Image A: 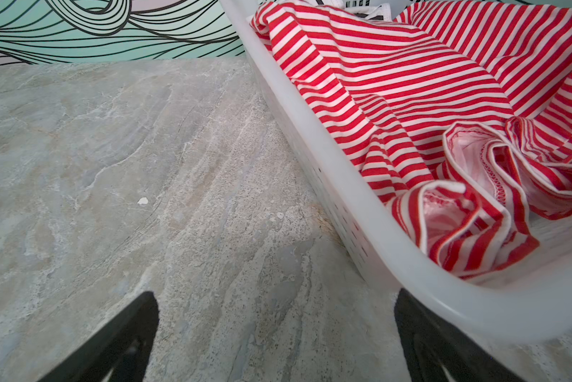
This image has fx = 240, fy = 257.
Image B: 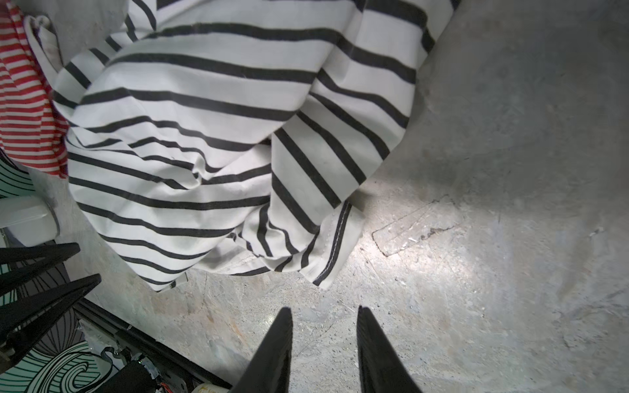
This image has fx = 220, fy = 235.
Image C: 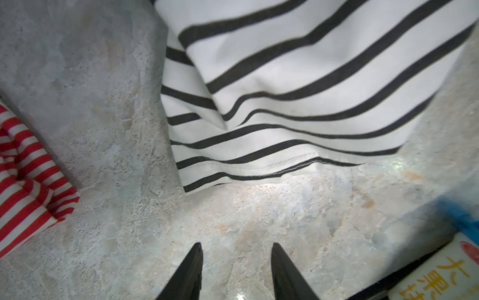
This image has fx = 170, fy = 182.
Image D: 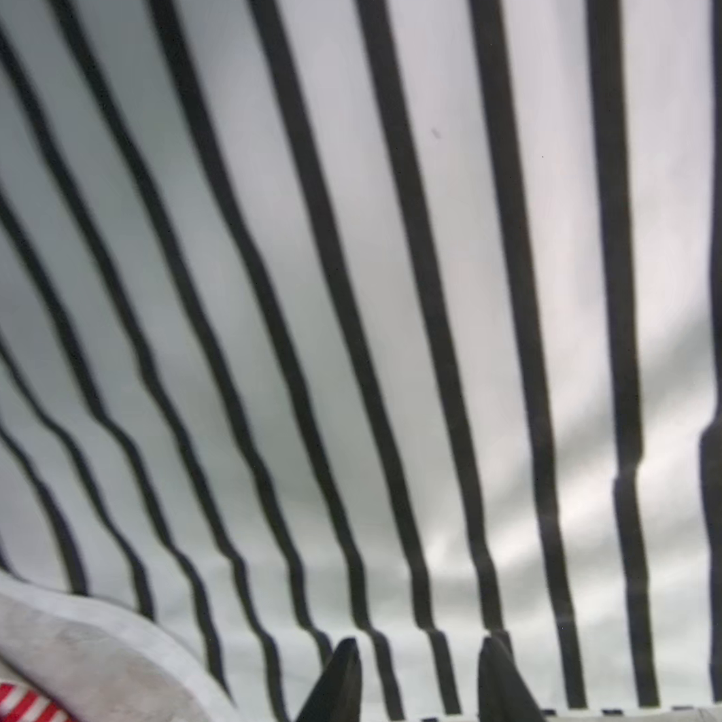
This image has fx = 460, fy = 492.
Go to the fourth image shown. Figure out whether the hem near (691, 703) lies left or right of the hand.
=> right
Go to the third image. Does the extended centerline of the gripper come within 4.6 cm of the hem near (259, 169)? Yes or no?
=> yes
